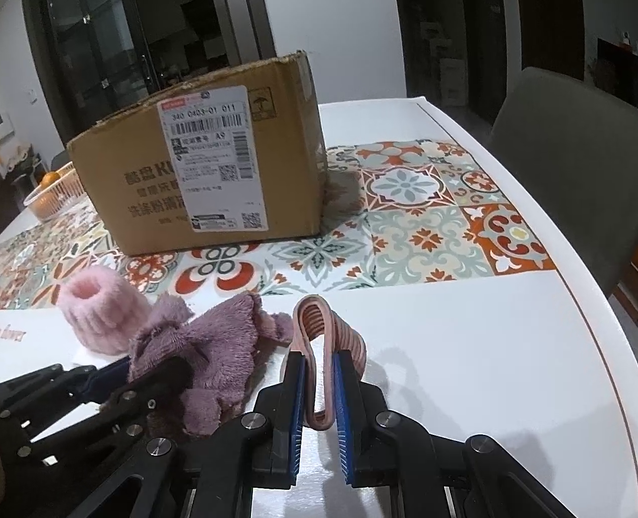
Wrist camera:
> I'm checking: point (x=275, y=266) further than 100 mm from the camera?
yes
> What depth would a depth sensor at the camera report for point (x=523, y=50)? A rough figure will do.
1530 mm
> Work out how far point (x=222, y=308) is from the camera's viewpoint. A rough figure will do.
172 mm
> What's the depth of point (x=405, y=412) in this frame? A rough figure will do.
145 mm
